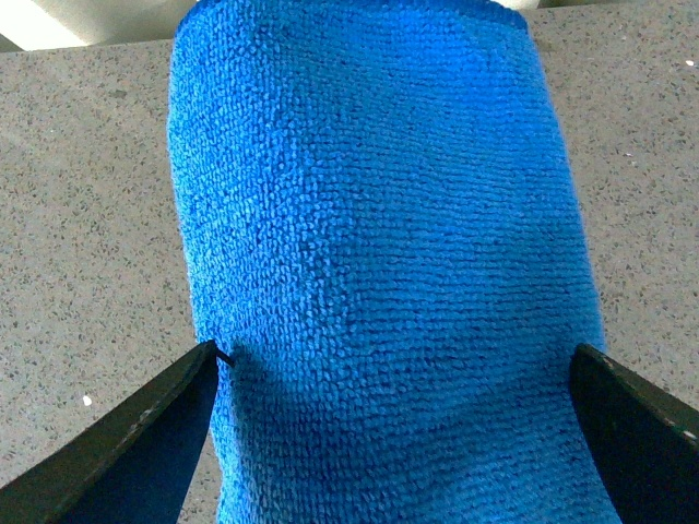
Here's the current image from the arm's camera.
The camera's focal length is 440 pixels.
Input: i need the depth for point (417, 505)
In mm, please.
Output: 83
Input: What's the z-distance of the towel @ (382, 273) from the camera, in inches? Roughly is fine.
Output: 4
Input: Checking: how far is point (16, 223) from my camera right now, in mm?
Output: 294
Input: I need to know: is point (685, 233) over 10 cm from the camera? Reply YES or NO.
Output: YES
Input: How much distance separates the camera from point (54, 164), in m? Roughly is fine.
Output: 0.30
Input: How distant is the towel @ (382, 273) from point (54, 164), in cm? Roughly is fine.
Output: 31
